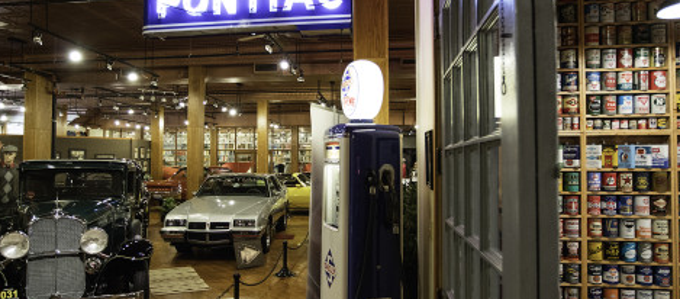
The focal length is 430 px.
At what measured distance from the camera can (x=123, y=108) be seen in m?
21.6

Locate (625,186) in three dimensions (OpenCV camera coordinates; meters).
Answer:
(2.58, 0.34, 4.11)

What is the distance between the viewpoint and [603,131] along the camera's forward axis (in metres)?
4.09

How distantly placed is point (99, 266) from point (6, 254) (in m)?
0.77

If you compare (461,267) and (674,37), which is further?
(674,37)

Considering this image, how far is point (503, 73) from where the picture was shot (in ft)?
4.11

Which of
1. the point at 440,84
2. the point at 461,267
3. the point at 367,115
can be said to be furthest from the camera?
the point at 367,115

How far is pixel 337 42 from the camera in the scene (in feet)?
38.5

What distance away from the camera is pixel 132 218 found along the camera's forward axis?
213 inches

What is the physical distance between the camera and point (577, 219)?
13.4 feet

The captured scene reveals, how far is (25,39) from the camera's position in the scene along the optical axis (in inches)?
445

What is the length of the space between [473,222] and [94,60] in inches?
509

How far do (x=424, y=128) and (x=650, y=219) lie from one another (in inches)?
91.5

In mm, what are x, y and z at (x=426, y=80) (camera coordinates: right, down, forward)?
(645, -515, 3290)

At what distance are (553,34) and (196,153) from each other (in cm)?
1276

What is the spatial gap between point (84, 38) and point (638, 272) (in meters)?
12.7

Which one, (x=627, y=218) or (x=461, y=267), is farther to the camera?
(x=627, y=218)

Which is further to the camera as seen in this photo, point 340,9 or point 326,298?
point 340,9

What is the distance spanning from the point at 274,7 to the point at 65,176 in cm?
337

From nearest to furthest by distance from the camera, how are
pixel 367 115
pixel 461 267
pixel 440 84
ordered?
pixel 461 267
pixel 440 84
pixel 367 115

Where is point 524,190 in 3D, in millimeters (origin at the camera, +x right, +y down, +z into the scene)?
(459, 104, 1115)

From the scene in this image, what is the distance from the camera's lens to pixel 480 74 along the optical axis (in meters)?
1.75

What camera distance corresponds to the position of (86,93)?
18132mm
